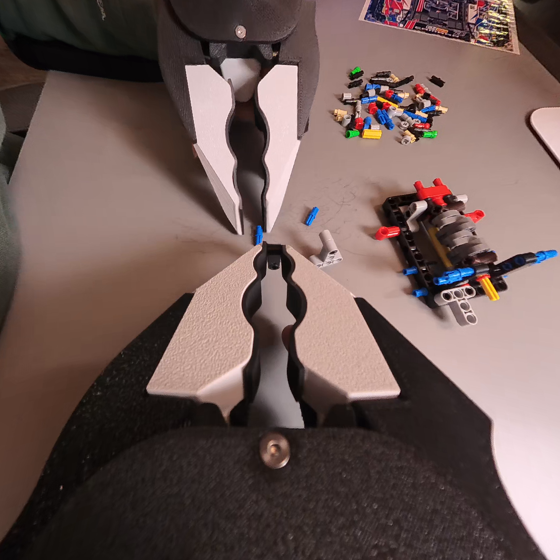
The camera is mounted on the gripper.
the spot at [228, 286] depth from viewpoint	3.9 inches
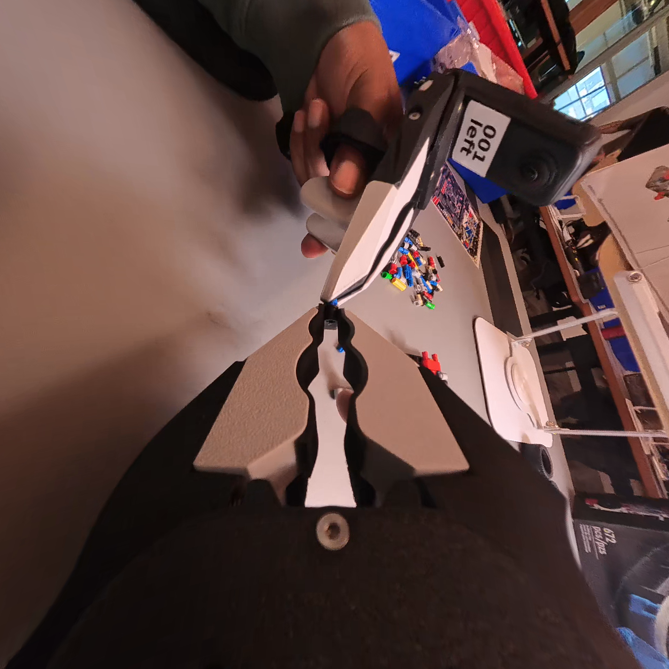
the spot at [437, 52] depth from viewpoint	18.4 inches
